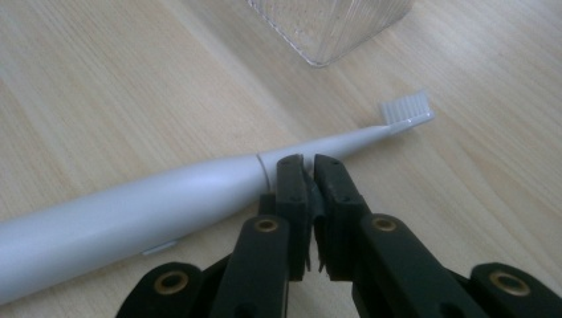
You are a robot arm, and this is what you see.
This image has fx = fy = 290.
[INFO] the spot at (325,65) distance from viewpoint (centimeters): 14.8
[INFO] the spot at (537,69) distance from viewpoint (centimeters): 16.6
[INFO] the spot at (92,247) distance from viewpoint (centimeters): 9.6
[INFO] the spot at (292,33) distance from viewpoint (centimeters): 14.3
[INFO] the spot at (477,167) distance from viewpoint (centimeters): 13.9
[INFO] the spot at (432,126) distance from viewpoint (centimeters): 14.4
